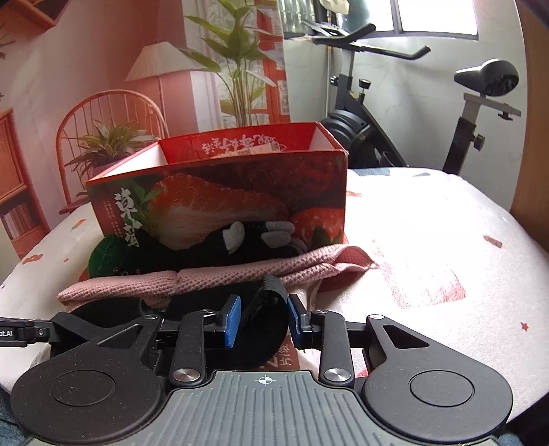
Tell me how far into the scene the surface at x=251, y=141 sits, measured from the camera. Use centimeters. 42.9 cm
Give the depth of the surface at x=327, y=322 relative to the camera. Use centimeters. 8.8 cm
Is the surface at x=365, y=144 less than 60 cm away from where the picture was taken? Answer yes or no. no
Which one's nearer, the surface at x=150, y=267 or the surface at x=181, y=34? the surface at x=150, y=267
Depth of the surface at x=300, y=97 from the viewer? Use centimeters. 127.1 cm
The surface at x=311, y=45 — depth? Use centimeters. 114.4 cm
